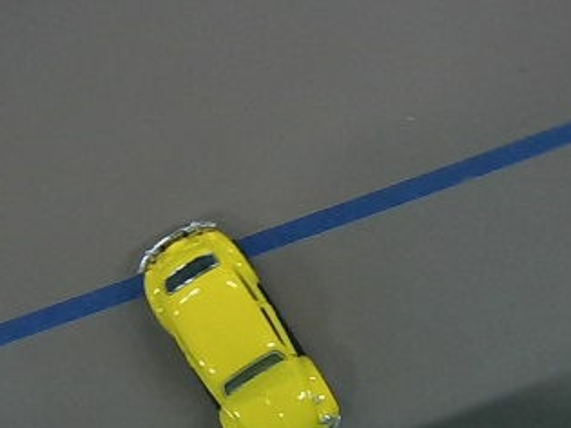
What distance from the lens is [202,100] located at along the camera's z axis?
41.1 cm

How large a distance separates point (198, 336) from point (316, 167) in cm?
10.0

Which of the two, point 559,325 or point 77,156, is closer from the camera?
point 559,325

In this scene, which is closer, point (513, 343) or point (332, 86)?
point (513, 343)

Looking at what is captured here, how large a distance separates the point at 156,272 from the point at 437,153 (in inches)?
5.65

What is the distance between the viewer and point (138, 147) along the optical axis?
40.8 centimetres

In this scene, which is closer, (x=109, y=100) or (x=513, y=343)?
(x=513, y=343)

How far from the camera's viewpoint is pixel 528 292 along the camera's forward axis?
0.384m

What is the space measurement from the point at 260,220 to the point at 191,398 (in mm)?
88

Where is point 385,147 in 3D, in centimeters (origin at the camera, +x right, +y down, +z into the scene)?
(4.8, -3.2, 40.1)

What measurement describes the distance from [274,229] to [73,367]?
0.113 m

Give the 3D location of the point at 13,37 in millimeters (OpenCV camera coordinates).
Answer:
(-137, -89, 423)

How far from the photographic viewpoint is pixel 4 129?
0.414m

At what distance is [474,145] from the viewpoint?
398mm

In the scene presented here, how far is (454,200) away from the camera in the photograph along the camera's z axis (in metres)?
0.393

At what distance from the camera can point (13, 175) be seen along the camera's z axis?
409mm

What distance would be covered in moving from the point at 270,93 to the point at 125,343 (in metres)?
0.138

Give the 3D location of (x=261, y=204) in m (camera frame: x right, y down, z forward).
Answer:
(-0.011, -0.005, 0.399)

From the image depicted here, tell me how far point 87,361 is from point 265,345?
90 mm

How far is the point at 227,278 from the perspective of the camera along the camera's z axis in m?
0.363

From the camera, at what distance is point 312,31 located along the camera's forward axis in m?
0.414
